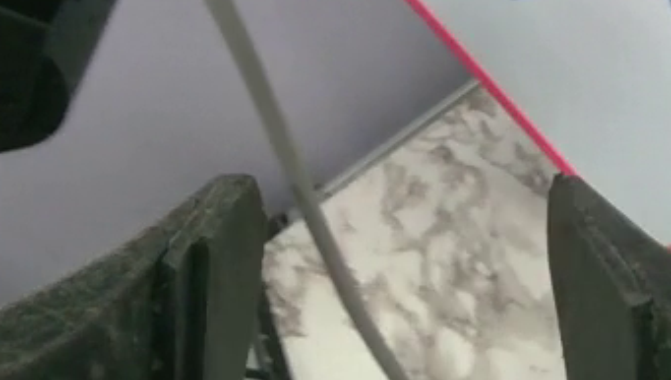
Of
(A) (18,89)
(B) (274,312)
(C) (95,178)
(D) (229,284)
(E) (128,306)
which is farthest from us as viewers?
(C) (95,178)

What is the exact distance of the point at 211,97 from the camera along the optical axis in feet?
2.374

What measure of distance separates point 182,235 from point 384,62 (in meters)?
0.641

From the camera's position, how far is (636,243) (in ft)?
0.350

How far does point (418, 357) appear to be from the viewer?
1.896 ft

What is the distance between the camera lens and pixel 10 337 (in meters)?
0.086

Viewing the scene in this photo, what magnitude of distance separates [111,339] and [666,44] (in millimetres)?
468

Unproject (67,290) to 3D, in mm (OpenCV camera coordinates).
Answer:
(-30, 11, 101)

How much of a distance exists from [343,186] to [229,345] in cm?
62.4

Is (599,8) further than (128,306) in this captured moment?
Yes

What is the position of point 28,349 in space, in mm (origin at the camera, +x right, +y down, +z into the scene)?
(-27, 14, 81)

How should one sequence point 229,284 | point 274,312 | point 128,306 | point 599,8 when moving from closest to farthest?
point 128,306 < point 229,284 < point 599,8 < point 274,312

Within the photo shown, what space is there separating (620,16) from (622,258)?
0.429 metres

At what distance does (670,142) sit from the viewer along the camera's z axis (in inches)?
19.13

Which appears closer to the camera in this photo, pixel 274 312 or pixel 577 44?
pixel 577 44

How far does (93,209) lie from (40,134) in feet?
1.617

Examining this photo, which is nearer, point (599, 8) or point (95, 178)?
point (599, 8)

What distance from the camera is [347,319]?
0.635m

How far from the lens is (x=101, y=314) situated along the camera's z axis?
91 millimetres

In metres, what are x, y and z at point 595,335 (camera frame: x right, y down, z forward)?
(0.032, 0.018, 0.104)

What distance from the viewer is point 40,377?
0.074m

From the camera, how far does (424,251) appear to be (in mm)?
633

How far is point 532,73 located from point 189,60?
1.022 ft
